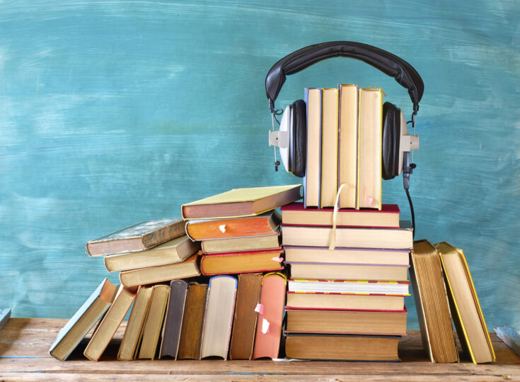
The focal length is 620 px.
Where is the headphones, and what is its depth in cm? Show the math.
Position in the image: (298, 109)
Endpoints: (268, 98), (415, 115)
Apparent size = √((415 - 268)² + (115 - 98)²) = 148 px
True size ≈ 23.0 cm
Distance = focal length × true size / apparent size = 620 × 23.0 / 148 = 96.4 cm
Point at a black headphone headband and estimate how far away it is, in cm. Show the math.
Position in the image: (344, 51)
Endpoints: (274, 65), (418, 74)
Apparent size = √((418 - 274)² + (74 - 65)²) = 144 px
True size ≈ 23.0 cm
Distance = focal length × true size / apparent size = 620 × 23.0 / 144 = 99.0 cm
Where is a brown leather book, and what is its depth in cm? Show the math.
Position in the image: (245, 316)
Endpoints: (240, 358), (251, 273)
Apparent size = √((251 - 240)² + (358 - 273)²) = 86 px
True size ≈ 13.3 cm
Distance = focal length × true size / apparent size = 620 × 13.3 / 86 = 95.9 cm
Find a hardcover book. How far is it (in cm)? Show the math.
Position in the image: (242, 203)
Endpoints: (182, 212), (298, 193)
Apparent size = √((298 - 182)² + (212 - 193)²) = 118 px
True size ≈ 18.0 cm
Distance = focal length × true size / apparent size = 620 × 18.0 / 118 = 94.6 cm
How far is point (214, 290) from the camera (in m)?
0.96
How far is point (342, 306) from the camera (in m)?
0.93
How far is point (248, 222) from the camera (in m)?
0.95
